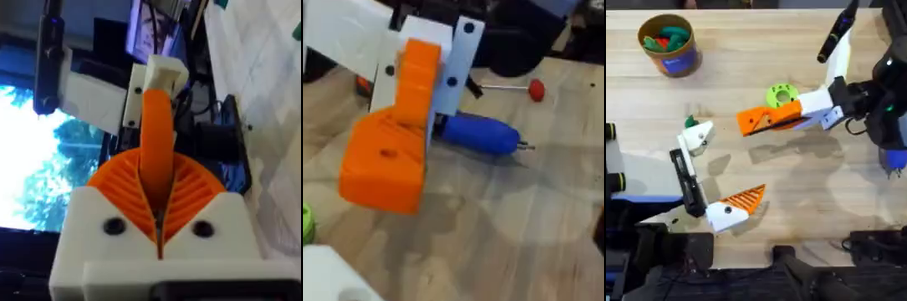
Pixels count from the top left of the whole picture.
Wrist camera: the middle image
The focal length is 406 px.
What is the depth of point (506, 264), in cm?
39.4
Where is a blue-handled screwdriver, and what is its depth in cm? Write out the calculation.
Location: (483, 133)
Opposite edges: (479, 152), (487, 117)
Apparent size = sqrt((487 - 479)**2 + (152 - 117)**2) = 36 px
Physical size ~ 4.7 cm
Depth = focal length * physical size / apparent size = 406 * 4.7 / 36 = 53.0 cm
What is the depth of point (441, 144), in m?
0.574
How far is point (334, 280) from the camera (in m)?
0.129
